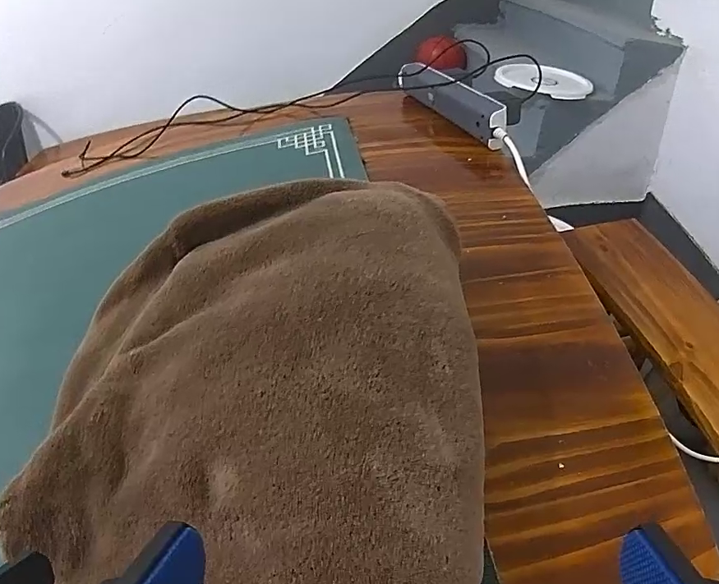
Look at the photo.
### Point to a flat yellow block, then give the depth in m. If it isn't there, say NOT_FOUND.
NOT_FOUND

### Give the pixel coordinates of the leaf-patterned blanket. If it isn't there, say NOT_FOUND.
NOT_FOUND

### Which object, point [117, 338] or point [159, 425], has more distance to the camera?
point [117, 338]

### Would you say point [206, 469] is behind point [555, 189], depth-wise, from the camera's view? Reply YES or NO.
NO

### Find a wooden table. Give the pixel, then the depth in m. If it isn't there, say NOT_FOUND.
[566, 393], 0.301 m

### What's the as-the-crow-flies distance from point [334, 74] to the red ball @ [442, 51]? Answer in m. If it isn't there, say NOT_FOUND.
0.478

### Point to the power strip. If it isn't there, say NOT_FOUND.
[459, 104]

